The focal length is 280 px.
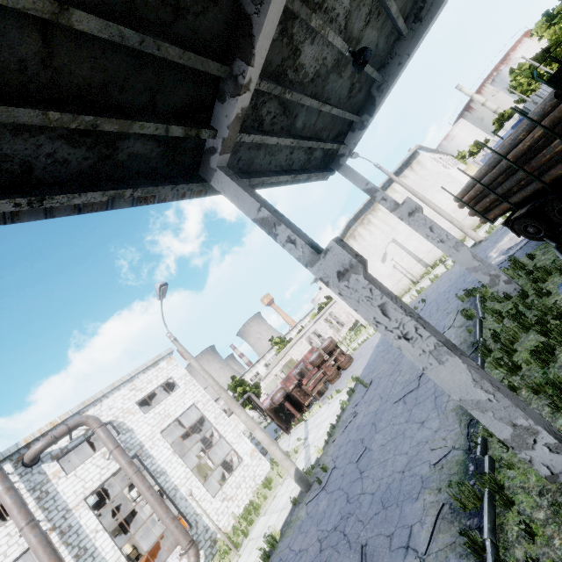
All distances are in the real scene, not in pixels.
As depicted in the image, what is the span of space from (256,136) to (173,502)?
19427 millimetres

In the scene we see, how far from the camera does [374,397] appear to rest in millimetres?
13148

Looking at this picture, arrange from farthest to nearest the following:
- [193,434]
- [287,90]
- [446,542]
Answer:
[193,434] → [287,90] → [446,542]

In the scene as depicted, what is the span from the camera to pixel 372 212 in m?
27.0

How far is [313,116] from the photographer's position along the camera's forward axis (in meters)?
8.00

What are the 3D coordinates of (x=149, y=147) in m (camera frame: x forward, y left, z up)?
(4.67, 2.18, 2.22)

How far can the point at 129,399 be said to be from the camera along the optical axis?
18.4m

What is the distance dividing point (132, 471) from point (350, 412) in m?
12.1

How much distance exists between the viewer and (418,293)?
22.2 metres

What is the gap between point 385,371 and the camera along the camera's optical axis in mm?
14703

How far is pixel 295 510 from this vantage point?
1091 cm

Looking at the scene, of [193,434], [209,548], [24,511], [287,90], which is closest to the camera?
[287,90]

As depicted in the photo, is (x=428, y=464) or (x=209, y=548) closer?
(x=428, y=464)

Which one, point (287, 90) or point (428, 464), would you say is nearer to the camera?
point (287, 90)

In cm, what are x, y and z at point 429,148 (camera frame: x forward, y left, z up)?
(2911, -1542, 1369)

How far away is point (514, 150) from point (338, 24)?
657 cm

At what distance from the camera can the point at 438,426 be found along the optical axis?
24.6 ft

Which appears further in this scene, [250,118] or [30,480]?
[30,480]

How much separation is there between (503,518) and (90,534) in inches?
709

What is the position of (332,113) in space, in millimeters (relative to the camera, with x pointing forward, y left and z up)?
(8781, -1605, 5228)

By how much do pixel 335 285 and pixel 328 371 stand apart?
2052 centimetres

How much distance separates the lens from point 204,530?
15664mm

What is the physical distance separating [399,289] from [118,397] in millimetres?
25438
